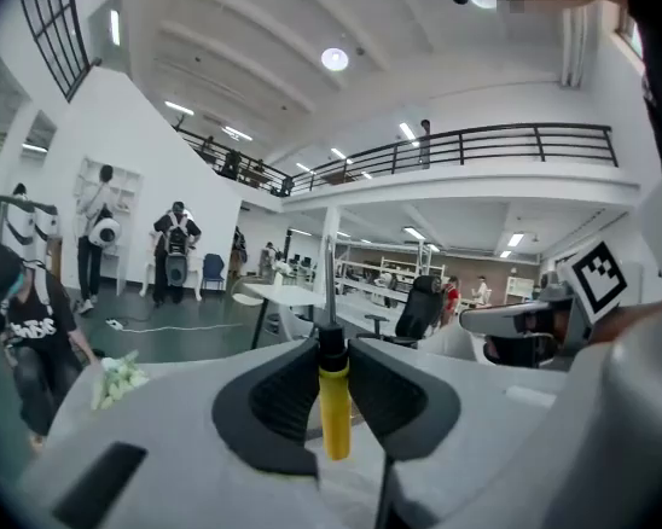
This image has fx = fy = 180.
Identify whichever of point (436, 284) and point (453, 182) lies farther from the camera.
Point (453, 182)
Tell me how far into the scene point (280, 144) sits, measured from the camera. [metres]
Approx. 6.44 metres
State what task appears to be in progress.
A gripper is holding a screwdriver upright, apparently to pick it up or move it.
Check which of the yellow-handled screwdriver seen at (332, 399) and point (422, 320) is farther from the camera.
Point (422, 320)
What depth would a depth sensor at the camera report for point (203, 230), in metres?
Approx. 2.97 metres
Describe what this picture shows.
A wide-angle view from a gripper holding a screwdriver with a yellow handle, in a large white room with a railed upper level, tables, shelves and several people in the background.
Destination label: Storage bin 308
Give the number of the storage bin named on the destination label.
Bin 308
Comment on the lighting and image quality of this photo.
The room is evenly lit by ceiling lights, but the image is somewhat soft and has strong fisheye distortion.
